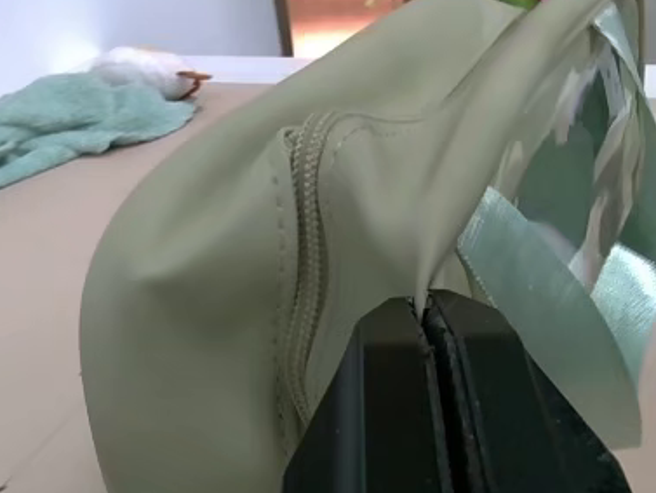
<question>Please determine whether the zipper at column 303, row 283 is closer to the camera than the surface at column 234, row 86.
Options: Yes | No</question>
<answer>Yes</answer>
<question>Let me know the depth of the surface at column 209, row 269.
Options: 81 mm | 118 mm</question>
<answer>118 mm</answer>
<question>Along the viewing direction, how far away is the surface at column 235, row 147?
Options: 78 mm | 129 mm | 28 mm | 47 mm</question>
<answer>129 mm</answer>
